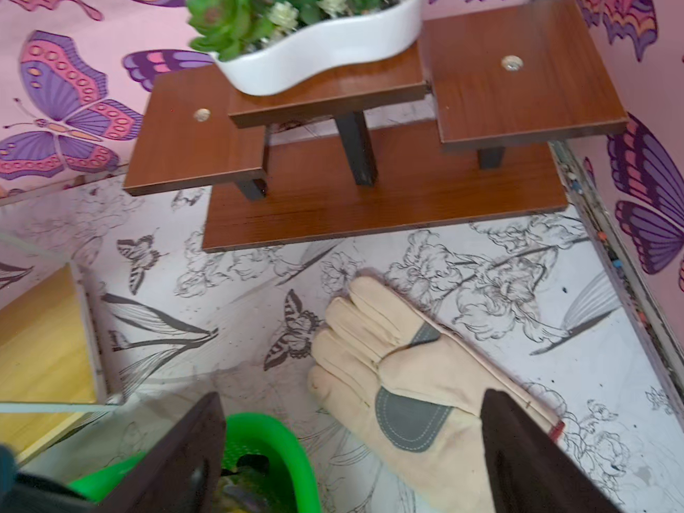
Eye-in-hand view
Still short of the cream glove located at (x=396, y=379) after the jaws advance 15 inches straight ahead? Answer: No
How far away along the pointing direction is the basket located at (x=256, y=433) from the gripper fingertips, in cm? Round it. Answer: About 13 centimetres
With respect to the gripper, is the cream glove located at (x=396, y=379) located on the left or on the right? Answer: Right
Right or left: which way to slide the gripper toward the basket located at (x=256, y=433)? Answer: Left
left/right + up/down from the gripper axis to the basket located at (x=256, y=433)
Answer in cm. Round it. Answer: 9 centimetres left, 21 centimetres down
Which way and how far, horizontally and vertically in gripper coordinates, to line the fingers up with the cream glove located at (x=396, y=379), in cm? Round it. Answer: 4 centimetres right, 21 centimetres down
